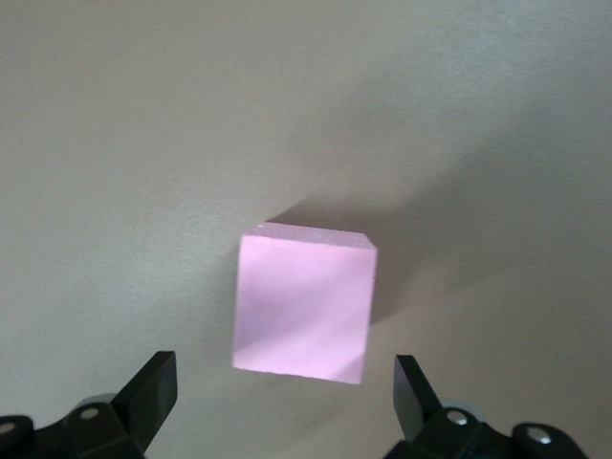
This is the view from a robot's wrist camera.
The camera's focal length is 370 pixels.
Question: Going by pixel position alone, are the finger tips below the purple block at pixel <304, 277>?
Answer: yes

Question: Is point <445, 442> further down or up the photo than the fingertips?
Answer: down

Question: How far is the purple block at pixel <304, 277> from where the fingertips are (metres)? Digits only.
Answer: 0.043

